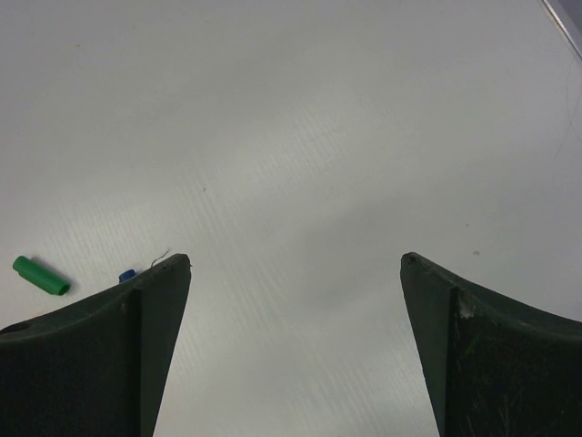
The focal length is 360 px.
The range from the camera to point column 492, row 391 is 80 millimetres.
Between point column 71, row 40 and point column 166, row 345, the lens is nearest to point column 166, row 345.
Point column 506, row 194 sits 253 millimetres from the camera.
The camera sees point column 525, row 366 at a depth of 68 millimetres.
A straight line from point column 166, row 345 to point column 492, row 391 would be 99 millimetres long.
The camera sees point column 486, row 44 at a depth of 267 millimetres.
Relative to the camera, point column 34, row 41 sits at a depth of 290 millimetres.
